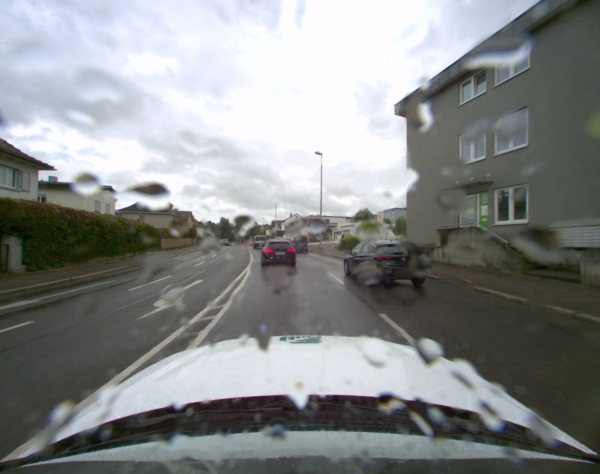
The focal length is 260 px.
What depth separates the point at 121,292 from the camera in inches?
283

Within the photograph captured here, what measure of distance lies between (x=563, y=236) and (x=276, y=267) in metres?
11.3

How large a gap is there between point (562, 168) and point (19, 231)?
69.6ft

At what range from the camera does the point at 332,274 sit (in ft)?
34.8

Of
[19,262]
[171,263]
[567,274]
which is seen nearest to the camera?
[567,274]

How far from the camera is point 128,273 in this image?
1129cm

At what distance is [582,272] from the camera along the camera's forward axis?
7370 mm

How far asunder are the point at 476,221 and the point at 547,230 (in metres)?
3.09

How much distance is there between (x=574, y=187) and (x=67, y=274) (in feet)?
63.9

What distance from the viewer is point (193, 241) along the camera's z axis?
43.6 m

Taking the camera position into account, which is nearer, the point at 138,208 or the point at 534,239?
the point at 534,239

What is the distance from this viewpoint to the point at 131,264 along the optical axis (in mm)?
14214

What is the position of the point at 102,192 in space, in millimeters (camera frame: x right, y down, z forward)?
(-25100, -5548, 32383)

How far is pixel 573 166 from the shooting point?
9640 millimetres

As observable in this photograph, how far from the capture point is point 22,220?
9.94 meters

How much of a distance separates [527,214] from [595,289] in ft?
17.2

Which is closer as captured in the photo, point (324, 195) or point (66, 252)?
point (66, 252)

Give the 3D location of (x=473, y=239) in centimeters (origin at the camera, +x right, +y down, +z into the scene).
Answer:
(759, 10, 1143)

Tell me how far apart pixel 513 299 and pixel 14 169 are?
2610cm

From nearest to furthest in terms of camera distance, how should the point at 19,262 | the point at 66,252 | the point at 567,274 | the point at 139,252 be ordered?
the point at 567,274
the point at 19,262
the point at 66,252
the point at 139,252

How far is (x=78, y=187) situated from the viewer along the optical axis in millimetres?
29263

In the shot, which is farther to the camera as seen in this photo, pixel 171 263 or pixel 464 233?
pixel 171 263

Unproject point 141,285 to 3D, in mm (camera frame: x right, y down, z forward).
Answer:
(-5183, 1571, 8333)
